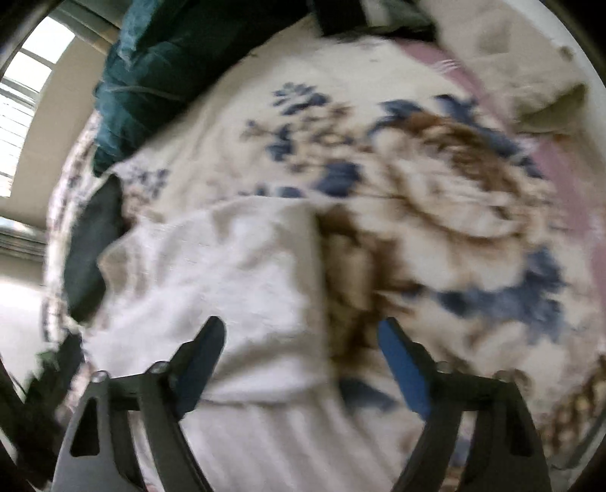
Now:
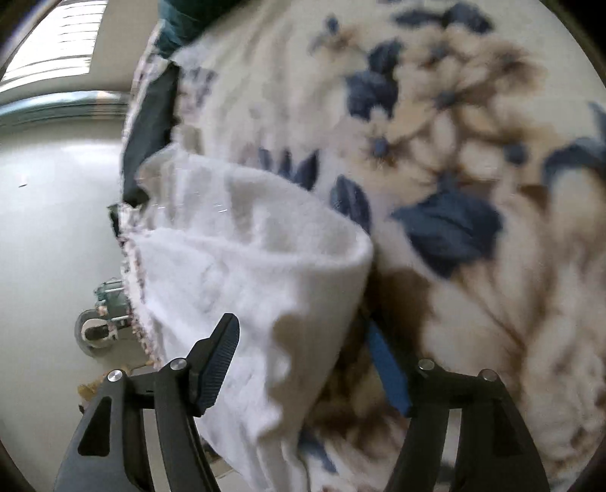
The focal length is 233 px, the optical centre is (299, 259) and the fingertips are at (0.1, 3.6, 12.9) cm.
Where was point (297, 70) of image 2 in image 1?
[235, 151]
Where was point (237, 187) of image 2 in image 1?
[220, 214]
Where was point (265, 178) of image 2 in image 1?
[238, 200]
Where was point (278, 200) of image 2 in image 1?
[251, 206]
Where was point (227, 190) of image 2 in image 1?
[211, 222]
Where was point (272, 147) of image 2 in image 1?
[231, 194]
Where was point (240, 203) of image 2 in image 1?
[221, 225]
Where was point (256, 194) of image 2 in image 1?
[233, 213]
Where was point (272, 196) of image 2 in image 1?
[246, 206]
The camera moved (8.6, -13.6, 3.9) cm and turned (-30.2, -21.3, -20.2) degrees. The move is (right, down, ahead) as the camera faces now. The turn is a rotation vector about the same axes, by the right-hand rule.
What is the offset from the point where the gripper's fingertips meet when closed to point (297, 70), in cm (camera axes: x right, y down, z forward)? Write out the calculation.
Same point in image 1: (235, 151)
Lens distortion: too large to triangulate
Depth by eye ≈ 13.9 cm
Right of the camera ≈ -0.2 cm
Down from the camera ≈ -14.9 cm
Offset = (right, down, depth) - fingertips = (-0.2, -14.9, 13.9) - (0.1, 3.6, 12.9) = (-0.3, -18.5, 1.0) cm
If I closed now, would that point be between the fingertips? no
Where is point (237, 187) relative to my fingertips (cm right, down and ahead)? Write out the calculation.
Same point in image 1: (220, 214)
Lens distortion: small
With the camera's turn undone = (220, 214) rotated by (30.2, 21.3, 20.2) degrees = (351, 46)
Shift in y = 46 - 187 = -141 px
Pixels from centre = 46 - 259 = -213 px
Depth = (focal length × move down - pixels from centre × move ahead) / shift = (233 × (-13.6) - (-213) × 3.9) / (-141) = (-3168.8 - (-830.7)) / (-141) = -2338.1 / (-141) = 16.6 cm
Right of the camera ≈ -4.7 cm
Down from the camera ≈ -5.4 cm
Offset = (right, down, depth) - fingertips = (-4.7, -5.4, 16.6) - (0.1, 3.6, 12.9) = (-4.8, -9.0, 3.7) cm
If I closed now, would that point be between the fingertips? no
